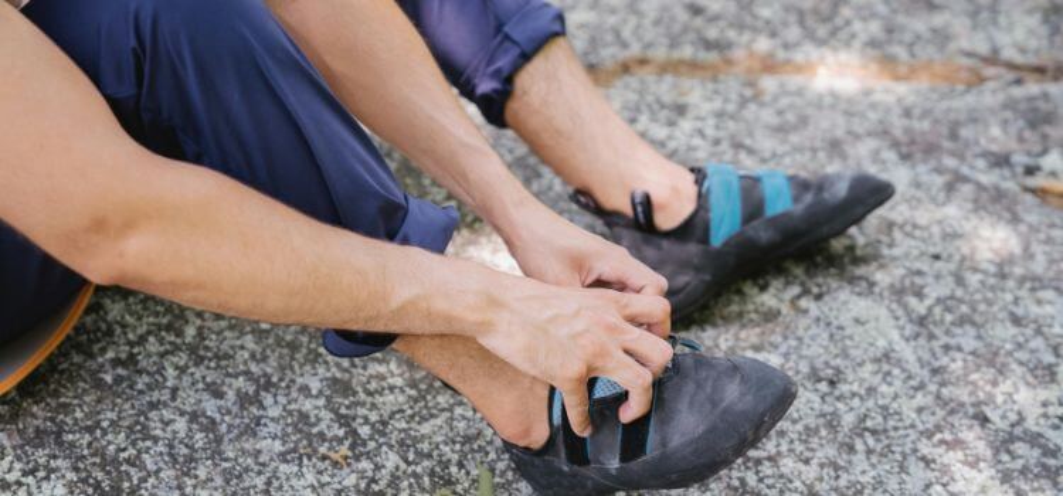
the black climbing shoe at 740,226, width
Measure in centimeters. No need to be exact.
Answer: 9
In this image, which is closer: the rolled-up pant cuff at 413,234 or the black climbing shoe at 740,226?
Answer: rolled-up pant cuff
What distance separates the black climbing shoe at 740,226 from the rolled-up pant cuff at 413,234, in centimeters? No need to be exact.
Answer: 34
